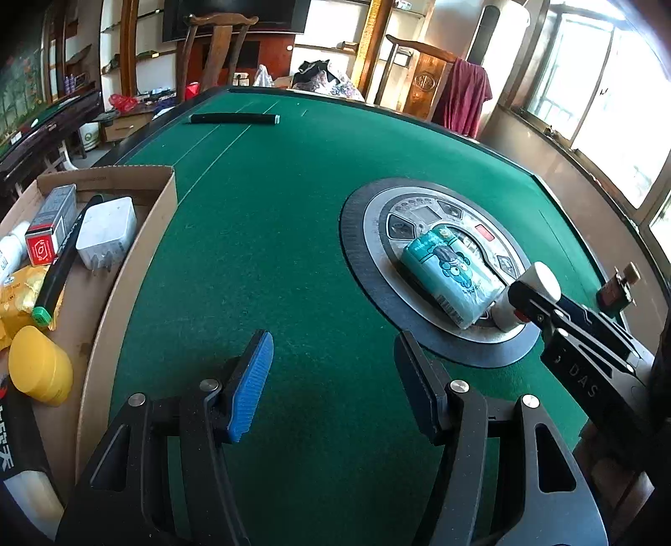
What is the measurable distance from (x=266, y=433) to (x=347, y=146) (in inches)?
12.92

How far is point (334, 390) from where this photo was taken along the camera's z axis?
13.0 centimetres

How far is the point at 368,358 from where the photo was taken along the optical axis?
145 mm

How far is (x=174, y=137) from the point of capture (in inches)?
10.70

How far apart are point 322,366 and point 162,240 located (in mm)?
151

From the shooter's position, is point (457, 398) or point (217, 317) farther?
point (217, 317)

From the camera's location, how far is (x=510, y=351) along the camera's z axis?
0.164m

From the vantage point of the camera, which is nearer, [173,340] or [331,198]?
[173,340]

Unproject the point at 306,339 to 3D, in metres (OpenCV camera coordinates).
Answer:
(-0.015, 0.038, 0.146)

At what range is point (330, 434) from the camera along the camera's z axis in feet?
0.375

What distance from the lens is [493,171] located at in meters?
0.407

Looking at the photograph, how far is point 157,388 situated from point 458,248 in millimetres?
226

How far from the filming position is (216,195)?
0.208 meters

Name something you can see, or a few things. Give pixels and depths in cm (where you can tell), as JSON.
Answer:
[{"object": "yellow lid-like cup", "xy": [40, 371]}, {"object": "red-and-grey carton", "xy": [50, 231]}, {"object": "white charger block", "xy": [106, 237]}, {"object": "green cap", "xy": [42, 316]}, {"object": "black pen-like stick", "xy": [233, 119], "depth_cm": 31.4}, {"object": "cardboard box", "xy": [126, 269], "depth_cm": 10.9}]

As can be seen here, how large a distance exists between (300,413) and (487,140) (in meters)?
2.154

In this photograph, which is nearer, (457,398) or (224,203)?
(457,398)

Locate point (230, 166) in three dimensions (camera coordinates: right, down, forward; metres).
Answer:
(-0.107, -0.114, 0.242)

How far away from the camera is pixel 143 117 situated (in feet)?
4.608
